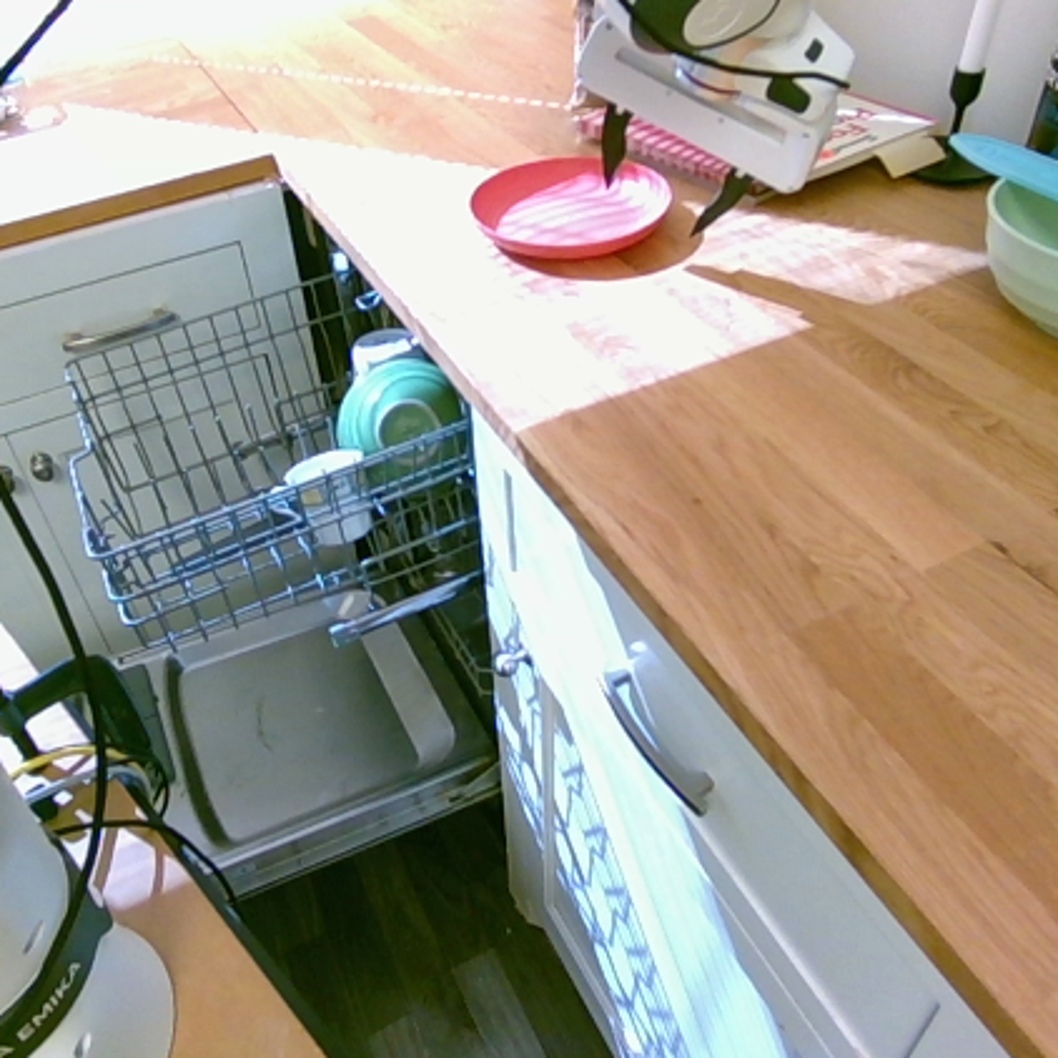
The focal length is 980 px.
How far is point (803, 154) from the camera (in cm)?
71.5
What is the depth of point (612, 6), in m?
0.590
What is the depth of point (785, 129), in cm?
71.5
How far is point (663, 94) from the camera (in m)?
0.747
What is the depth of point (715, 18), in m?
0.583
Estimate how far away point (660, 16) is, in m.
0.570
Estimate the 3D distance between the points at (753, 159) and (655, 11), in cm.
21.4
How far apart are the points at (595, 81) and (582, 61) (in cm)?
1.8
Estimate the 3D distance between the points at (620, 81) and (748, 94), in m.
0.107
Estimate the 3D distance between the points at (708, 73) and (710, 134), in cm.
7.3
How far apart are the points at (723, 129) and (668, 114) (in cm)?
4.5
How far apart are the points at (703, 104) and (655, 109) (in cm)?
4.1
